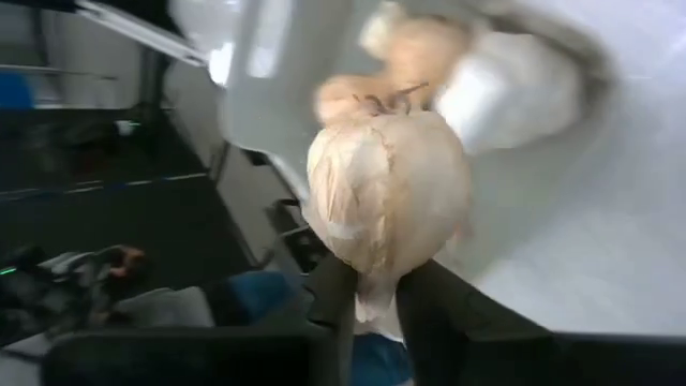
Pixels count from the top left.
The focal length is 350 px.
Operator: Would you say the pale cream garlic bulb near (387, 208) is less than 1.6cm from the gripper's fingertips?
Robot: No.
